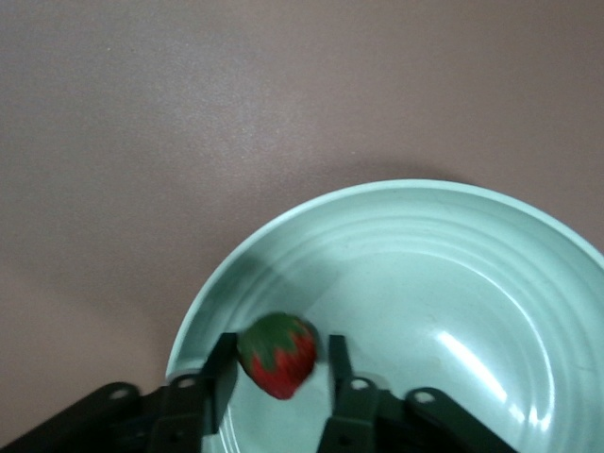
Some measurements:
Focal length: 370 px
Before grasping the plate at <454, 282>, what lateral and vertical alignment move is needed (cm)? Leave out the unit. Use signs: + is right and down.
=> [+7.6, -3.9]
How much distance separates the camera from the plate at <454, 282> (cm)? Leave out the unit.
=> 16.1
